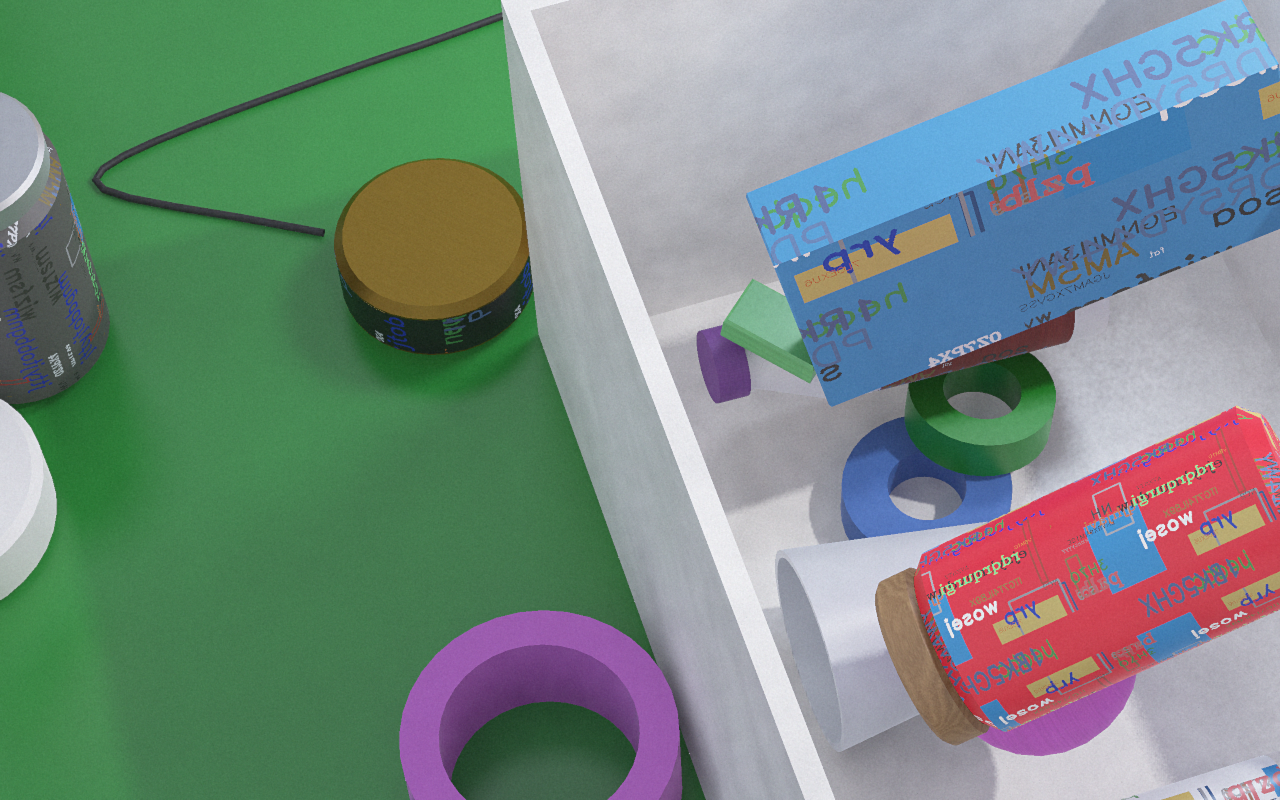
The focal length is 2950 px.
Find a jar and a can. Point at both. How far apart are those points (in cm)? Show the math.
Jar: at (1091, 581), depth ≈ 97.0 cm
Can: at (434, 256), depth ≈ 125.1 cm
Gap in the image plane ≈ 26.4 cm
Depth gap = 125.1 - 97.0 = 28.1 cm
Distance = √(gap in the image plane² + depth gap²) = √(26.4² + 28.1²) = 38.6 cm
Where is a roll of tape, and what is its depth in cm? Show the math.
Position in the image: (977, 436)
Edge pixels: (912, 439), (1055, 403)
Size in pixels = √((1055 - 912)² + (439 - 403)²) = 147 px
Real size ≈ 6.0 cm
Distance from the camera = focal length × real size / size in pixels = 2950 × 6.0 / 147 = 120.4 cm
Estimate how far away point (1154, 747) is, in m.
1.151
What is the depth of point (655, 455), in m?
1.019
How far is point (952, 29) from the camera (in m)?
1.169
